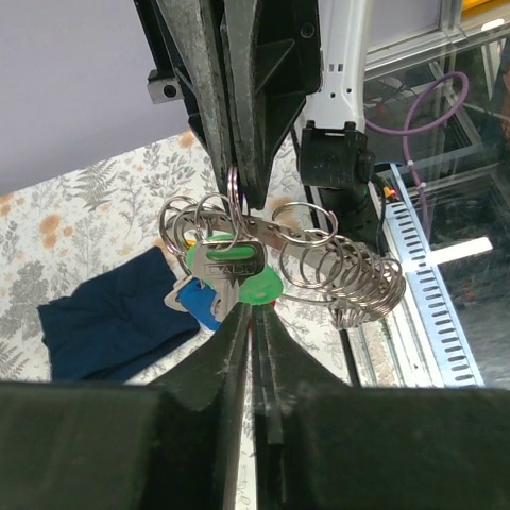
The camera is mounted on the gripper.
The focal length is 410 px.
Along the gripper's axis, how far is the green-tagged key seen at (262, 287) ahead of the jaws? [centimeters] It's 1.0 cm.
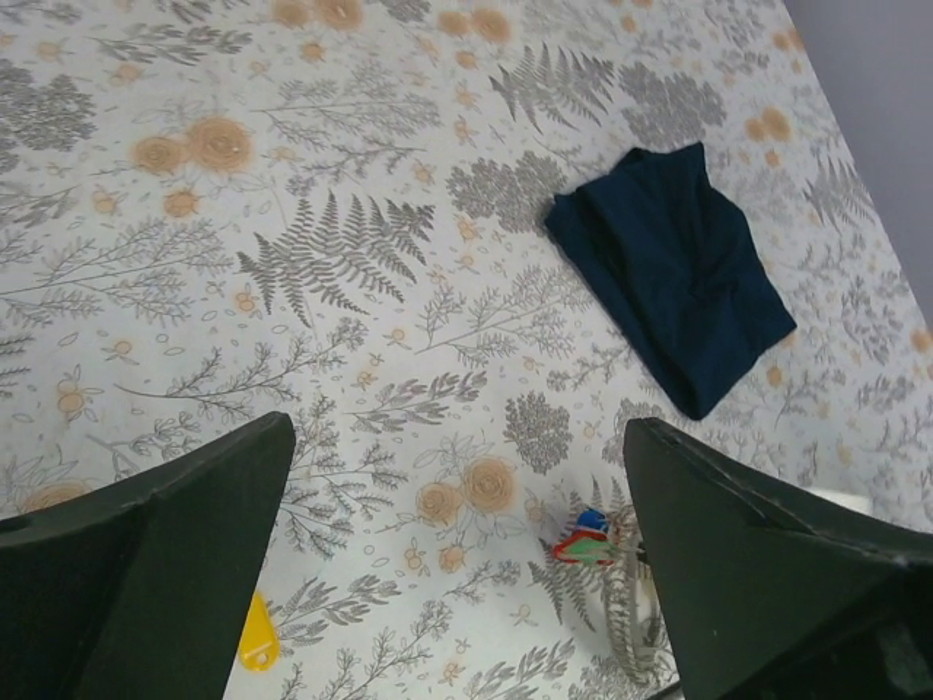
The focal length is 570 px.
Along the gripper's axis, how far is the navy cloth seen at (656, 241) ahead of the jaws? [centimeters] It's 31.2 cm.
